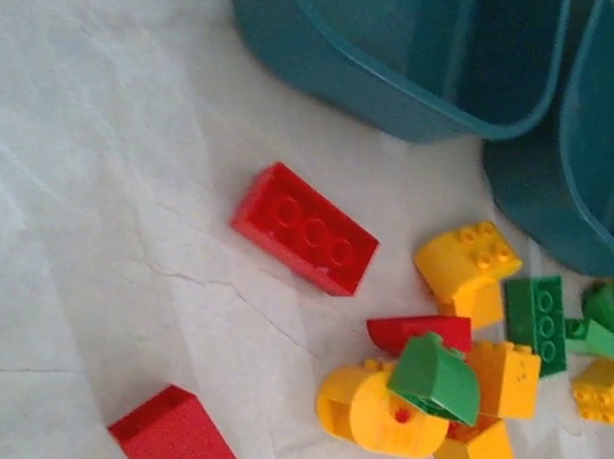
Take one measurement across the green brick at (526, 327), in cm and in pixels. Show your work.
Physical size ≈ 3.9 cm
Endpoints: (505, 329), (563, 325)
Size in the image = √((563 - 505)² + (329 - 325)²) = 58 px
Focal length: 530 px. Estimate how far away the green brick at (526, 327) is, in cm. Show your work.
Depth = focal length × physical size / size in the image = 530 × 3.9 / 58 = 35.6 cm
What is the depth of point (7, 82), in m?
0.192
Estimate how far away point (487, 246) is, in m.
0.299
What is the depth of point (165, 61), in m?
0.223
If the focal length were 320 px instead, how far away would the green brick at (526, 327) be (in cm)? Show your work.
Depth = focal length × physical size / size in the image = 320 × 3.9 / 58 = 21.5 cm
